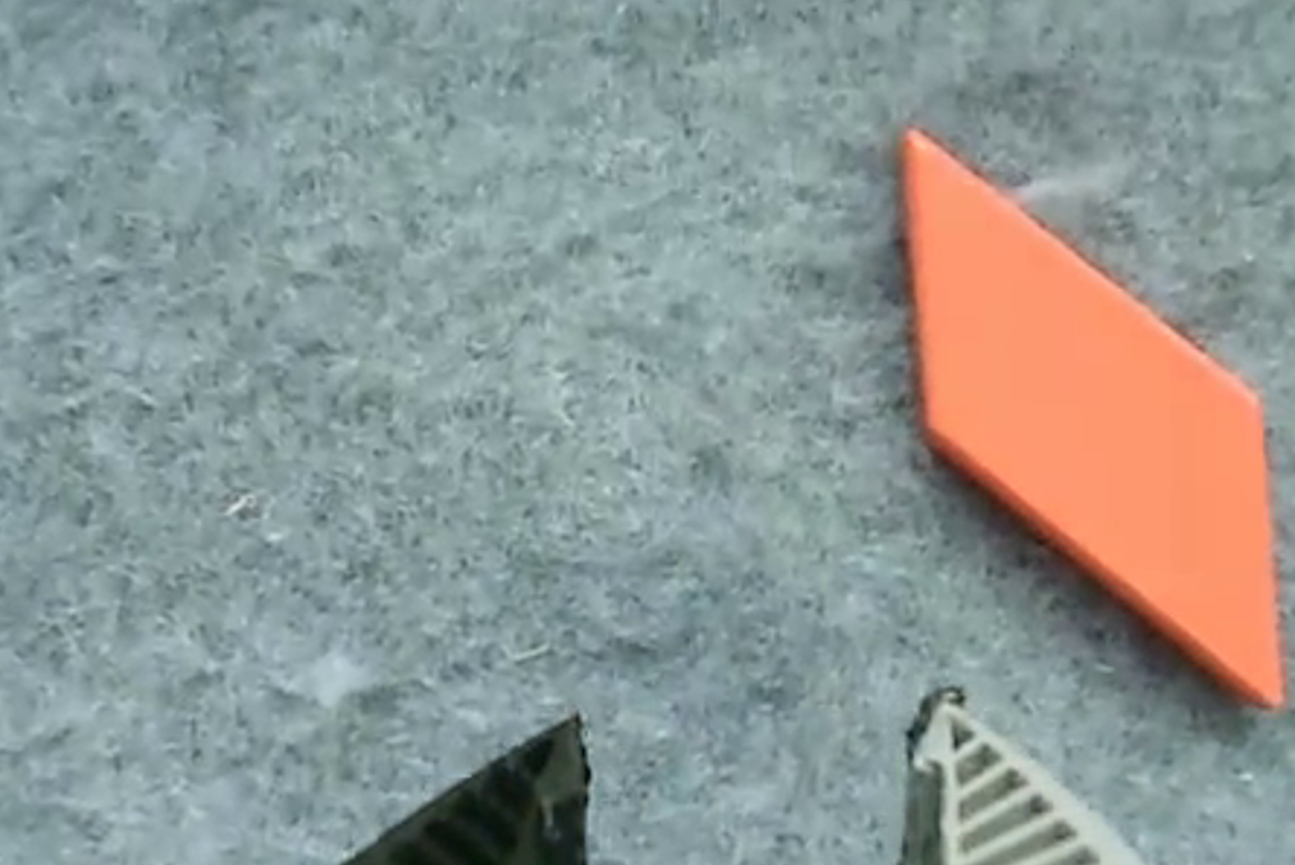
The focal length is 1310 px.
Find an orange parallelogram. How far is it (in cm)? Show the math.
Pixel: (1092, 420)
Opposite edges: (1016, 514), (1169, 323)
Size in pixels = sqrt((1169 - 1016)^2 + (514 - 323)^2) = 245 px
Actual size: about 2.6 cm
Distance = focal length * actual size / size in pixels = 1310 * 2.6 / 245 = 13.9 cm
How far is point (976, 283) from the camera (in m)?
0.146
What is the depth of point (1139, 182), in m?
0.153
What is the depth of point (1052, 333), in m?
0.145
